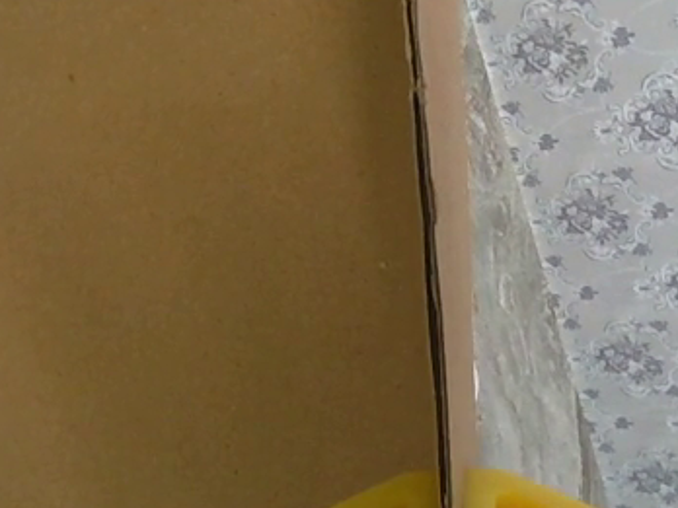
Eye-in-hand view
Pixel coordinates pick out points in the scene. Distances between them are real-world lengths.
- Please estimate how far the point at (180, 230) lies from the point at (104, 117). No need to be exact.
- ~32 mm
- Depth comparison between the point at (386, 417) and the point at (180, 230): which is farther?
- the point at (180, 230)
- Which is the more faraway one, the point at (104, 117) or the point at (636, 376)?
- the point at (636, 376)
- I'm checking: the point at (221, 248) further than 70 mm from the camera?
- yes
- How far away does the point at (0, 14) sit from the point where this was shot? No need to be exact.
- ~176 mm
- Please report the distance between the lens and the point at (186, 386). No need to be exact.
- ~150 mm
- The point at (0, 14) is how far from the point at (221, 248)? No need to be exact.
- ~79 mm
